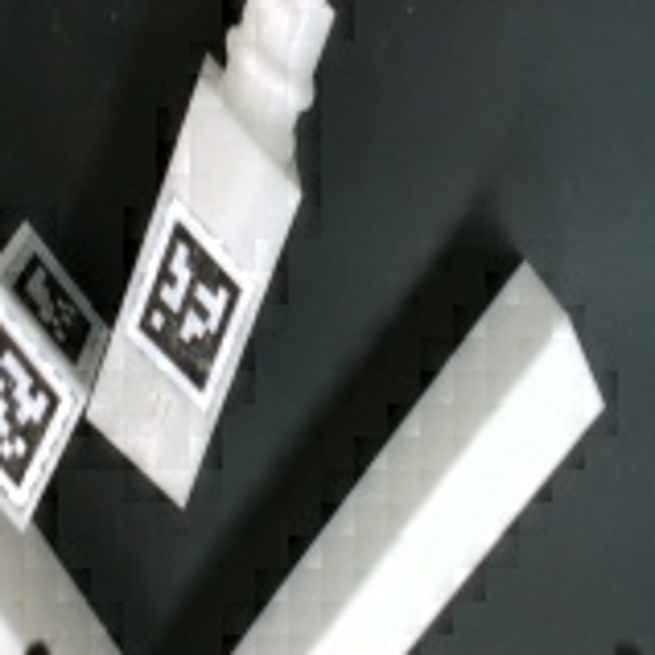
Q: I'm wondering how far point [88, 430] is from point [582, 348].
(1) 29cm
(2) 16cm
A: (2) 16cm
Q: At what distance from the camera does point [607, 257] appear?
(1) 21cm
(2) 13cm
A: (1) 21cm
Q: Would you say point [488, 574] sits under 30cm away from the camera?
(1) Yes
(2) No
A: (1) Yes
Q: Please tell me the depth of point [488, 294] as seen from the camera.
(1) 11cm
(2) 21cm
A: (2) 21cm
Q: depth of point [364, 430]
(1) 9cm
(2) 22cm
(3) 34cm
(4) 14cm
A: (2) 22cm
Q: Work out how far point [253, 385] is from the camera's viewpoint.
(1) 33cm
(2) 21cm
A: (2) 21cm
